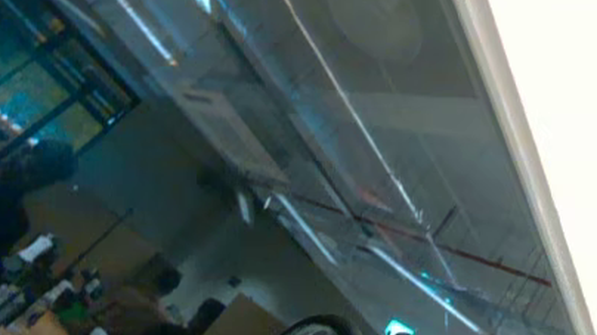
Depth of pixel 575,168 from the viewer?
1063 millimetres
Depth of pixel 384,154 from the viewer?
2843 millimetres
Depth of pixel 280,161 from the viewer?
3573 millimetres
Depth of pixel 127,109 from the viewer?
3307 millimetres
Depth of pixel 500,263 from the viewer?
2938 millimetres
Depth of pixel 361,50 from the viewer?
2313 millimetres
